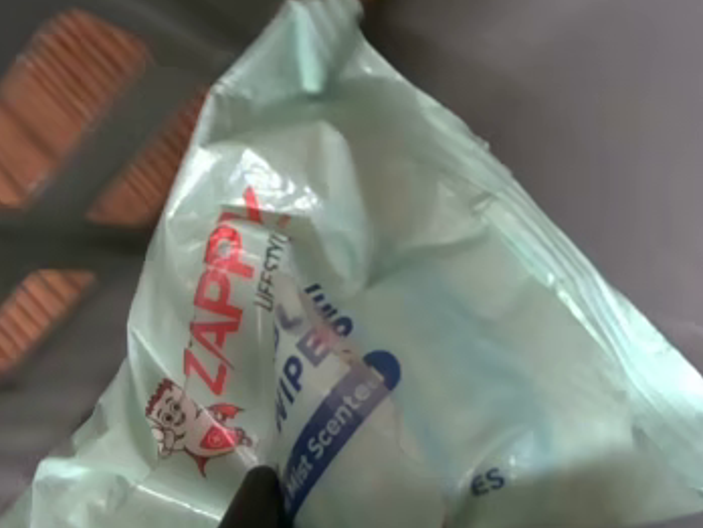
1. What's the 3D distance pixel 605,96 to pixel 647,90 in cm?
~0.6 cm
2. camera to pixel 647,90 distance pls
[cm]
~10.4 cm
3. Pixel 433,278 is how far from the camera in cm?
~9.2 cm
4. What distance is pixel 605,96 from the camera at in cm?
~10.7 cm
